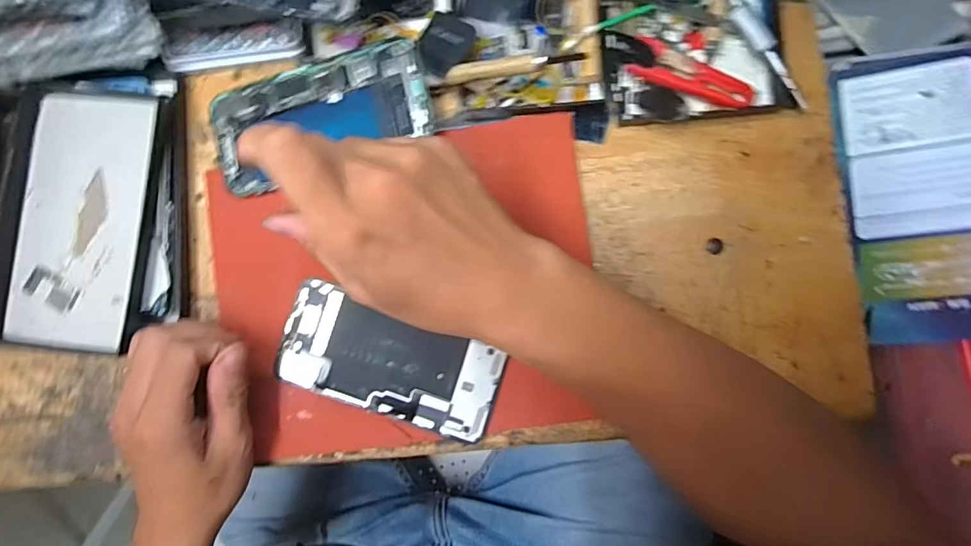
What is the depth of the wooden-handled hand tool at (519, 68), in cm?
31.1
